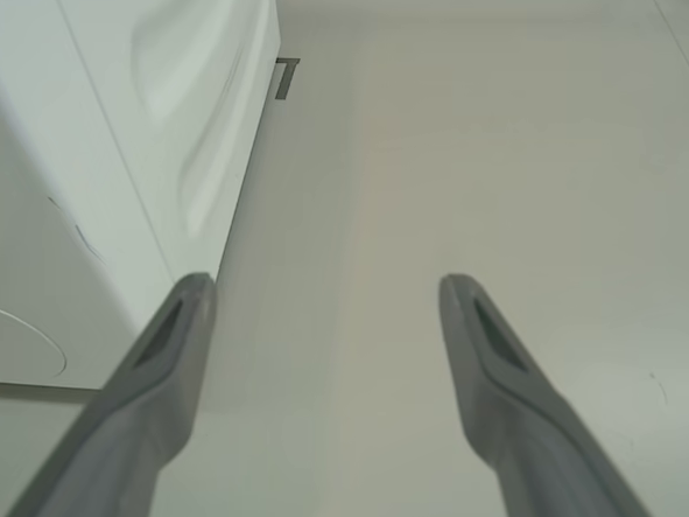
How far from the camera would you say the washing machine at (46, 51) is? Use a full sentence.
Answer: The camera sees the washing machine at (46, 51) at a depth of 20.4 cm.
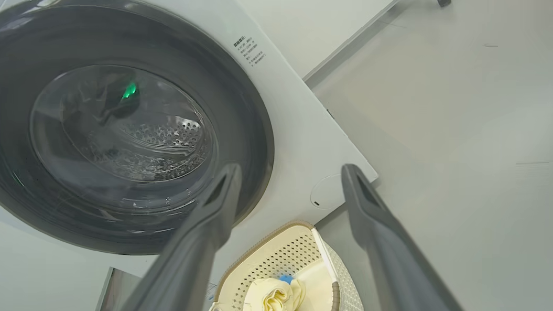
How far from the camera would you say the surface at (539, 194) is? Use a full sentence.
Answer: The camera sees the surface at (539, 194) at a depth of 42.5 cm.
